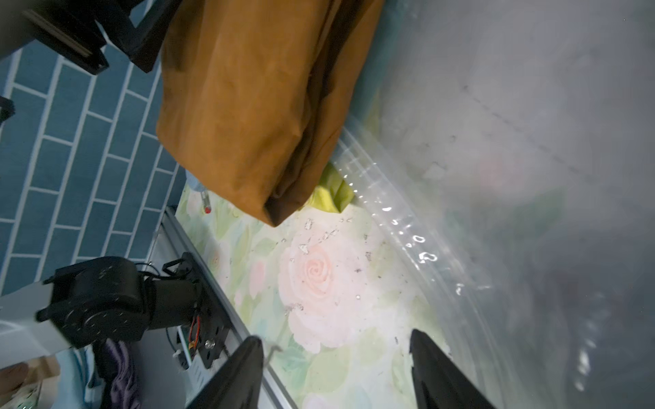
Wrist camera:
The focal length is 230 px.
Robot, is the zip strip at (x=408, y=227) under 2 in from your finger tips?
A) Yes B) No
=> B
